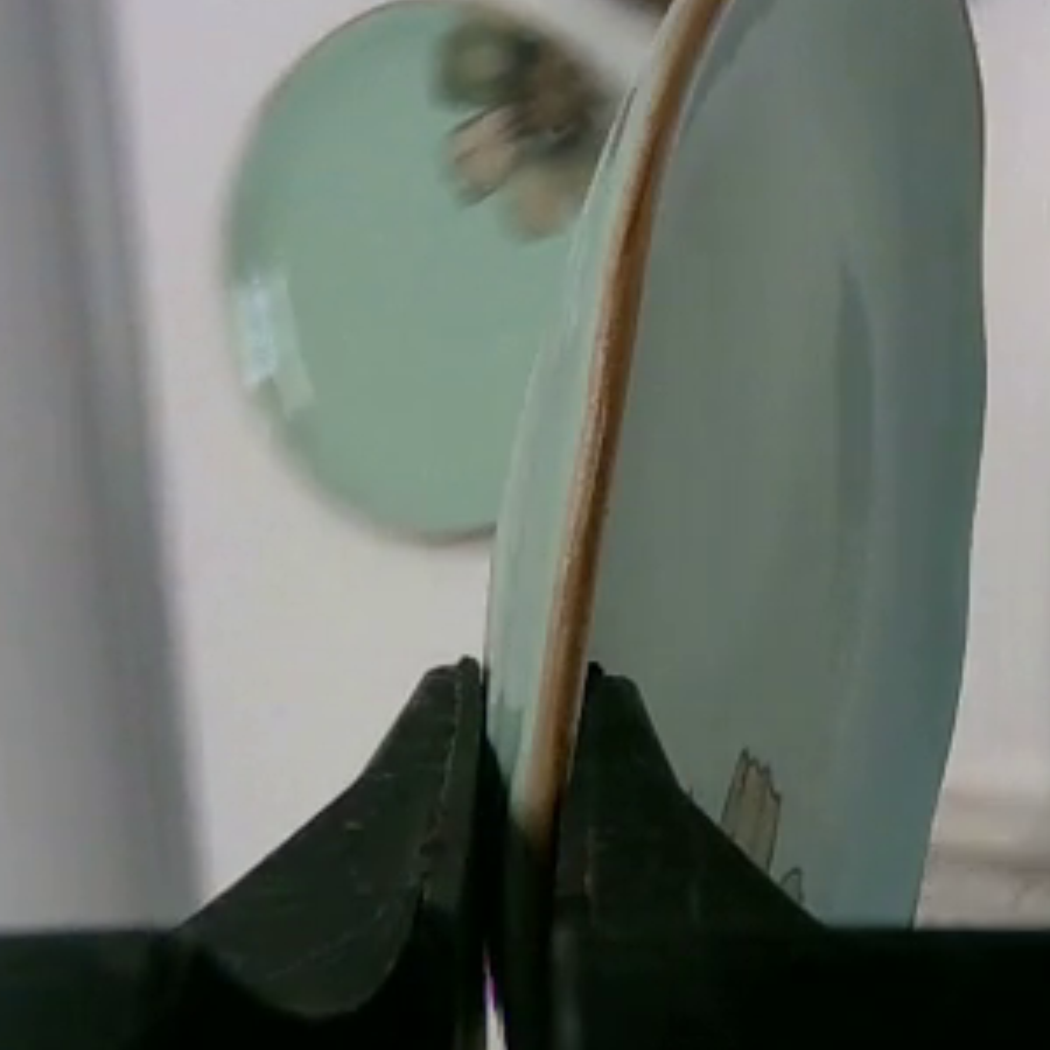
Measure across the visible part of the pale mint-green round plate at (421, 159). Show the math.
True size ≈ 19.9 cm
Edges: (325, 488), (465, 1)
Size in the image = √((465 − 325)² + (488 − 1)²) = 507 px
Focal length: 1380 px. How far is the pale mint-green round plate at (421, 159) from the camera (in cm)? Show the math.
Distance from the camera = focal length × true size ÷ size in the image = 1380 × 19.9 ÷ 507 = 54.2 cm
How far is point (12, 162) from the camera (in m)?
0.634
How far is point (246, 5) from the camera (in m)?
0.565
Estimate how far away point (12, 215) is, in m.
0.633
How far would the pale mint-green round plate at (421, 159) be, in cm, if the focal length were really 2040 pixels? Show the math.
Distance from the camera = focal length × true size ÷ size in the image = 2040 × 19.9 ÷ 507 = 80.1 cm
